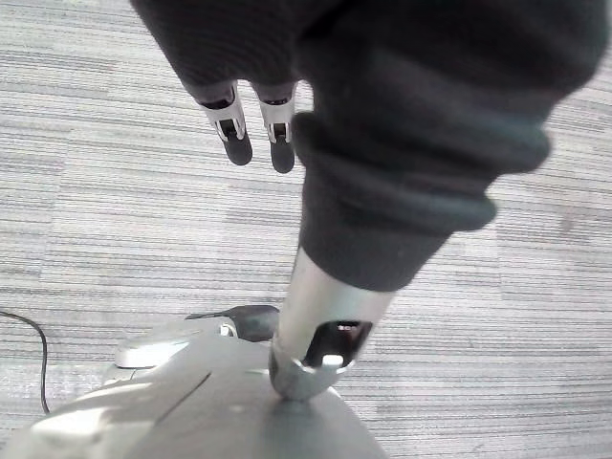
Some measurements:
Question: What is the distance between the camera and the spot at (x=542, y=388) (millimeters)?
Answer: Approx. 628 mm

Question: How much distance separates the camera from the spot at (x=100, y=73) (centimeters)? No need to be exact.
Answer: Approx. 60 cm

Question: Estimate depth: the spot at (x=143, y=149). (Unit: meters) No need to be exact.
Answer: Approx. 0.59 m

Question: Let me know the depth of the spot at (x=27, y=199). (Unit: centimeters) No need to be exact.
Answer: Approx. 55 cm

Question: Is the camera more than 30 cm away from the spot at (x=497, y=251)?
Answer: Yes

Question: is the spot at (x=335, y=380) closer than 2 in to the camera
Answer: No

